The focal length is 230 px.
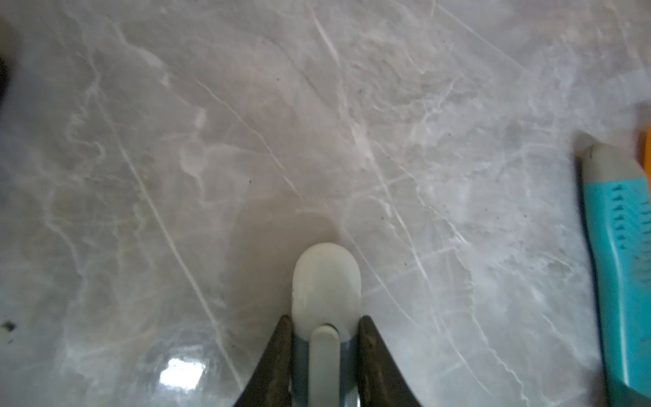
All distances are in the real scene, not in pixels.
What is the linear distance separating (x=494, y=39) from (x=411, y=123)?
7.0 cm

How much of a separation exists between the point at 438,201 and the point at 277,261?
8.4cm

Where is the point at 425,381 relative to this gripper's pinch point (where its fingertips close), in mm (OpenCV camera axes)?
(50, 32, 17)

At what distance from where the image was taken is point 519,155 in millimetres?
127

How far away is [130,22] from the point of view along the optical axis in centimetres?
8.9

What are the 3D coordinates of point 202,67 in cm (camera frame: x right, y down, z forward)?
(-5.0, -5.2, 9.4)

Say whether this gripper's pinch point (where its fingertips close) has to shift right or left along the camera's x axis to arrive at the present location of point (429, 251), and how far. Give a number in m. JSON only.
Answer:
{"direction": "right", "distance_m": 0.053}

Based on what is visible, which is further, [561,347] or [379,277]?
[561,347]

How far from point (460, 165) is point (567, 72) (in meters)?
0.093

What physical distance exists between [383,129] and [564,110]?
117mm

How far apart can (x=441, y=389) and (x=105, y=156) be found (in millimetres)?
178

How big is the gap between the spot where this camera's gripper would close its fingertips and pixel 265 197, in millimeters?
58

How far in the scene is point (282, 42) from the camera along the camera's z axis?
0.101 meters

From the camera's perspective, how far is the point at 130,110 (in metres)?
0.089

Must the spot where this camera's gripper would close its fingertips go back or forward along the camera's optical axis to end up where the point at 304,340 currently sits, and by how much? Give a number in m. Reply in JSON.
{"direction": "back", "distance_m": 0.018}

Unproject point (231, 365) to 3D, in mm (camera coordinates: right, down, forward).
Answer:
(-38, 64, 94)

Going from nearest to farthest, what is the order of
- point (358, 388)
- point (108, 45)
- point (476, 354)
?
1. point (358, 388)
2. point (108, 45)
3. point (476, 354)

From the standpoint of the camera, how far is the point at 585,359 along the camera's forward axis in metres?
0.133

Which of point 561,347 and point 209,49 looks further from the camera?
point 561,347

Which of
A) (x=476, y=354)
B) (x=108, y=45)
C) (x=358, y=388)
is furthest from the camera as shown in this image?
(x=476, y=354)

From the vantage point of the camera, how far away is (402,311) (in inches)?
4.34

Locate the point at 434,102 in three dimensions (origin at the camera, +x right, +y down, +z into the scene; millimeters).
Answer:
(57, -47, 116)

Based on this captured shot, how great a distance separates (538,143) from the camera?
0.130 metres

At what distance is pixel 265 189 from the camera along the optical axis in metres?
0.098

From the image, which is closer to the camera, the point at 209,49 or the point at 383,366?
the point at 383,366

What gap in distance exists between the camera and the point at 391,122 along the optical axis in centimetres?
11.1

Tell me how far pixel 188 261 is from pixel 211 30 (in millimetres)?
90
